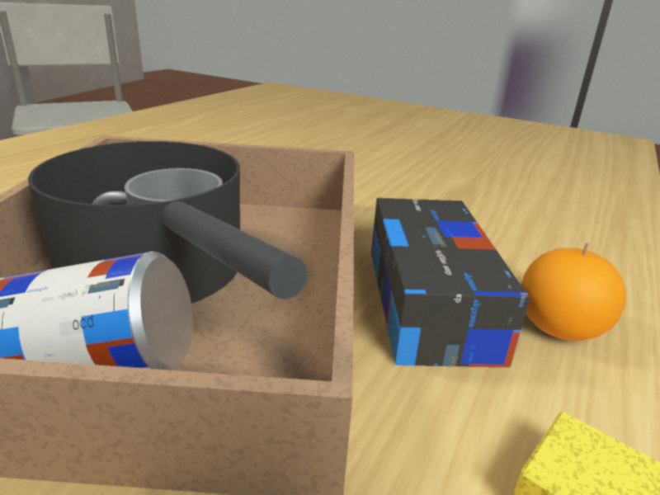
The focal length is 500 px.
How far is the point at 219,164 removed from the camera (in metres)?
0.492

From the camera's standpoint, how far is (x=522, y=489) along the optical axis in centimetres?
25.8

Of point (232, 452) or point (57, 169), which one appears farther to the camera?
point (57, 169)

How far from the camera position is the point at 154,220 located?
370mm

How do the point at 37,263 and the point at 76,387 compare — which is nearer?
the point at 76,387

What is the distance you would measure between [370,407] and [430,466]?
5.5 centimetres

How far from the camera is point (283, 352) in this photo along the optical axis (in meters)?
0.370

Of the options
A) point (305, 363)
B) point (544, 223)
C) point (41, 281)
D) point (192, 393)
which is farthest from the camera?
point (544, 223)

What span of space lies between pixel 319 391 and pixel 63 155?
13.96 inches

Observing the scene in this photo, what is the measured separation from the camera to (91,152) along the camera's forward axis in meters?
0.477

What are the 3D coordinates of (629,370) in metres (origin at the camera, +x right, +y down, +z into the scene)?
(0.226, 0.093, 0.377)

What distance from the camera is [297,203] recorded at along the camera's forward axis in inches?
24.05

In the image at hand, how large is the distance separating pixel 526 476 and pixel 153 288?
8.84 inches

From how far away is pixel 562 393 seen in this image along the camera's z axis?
0.351 m

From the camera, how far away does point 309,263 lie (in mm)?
491

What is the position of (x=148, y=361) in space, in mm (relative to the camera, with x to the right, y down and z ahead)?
(-100, 63, 276)

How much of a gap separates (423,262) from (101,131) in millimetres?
720
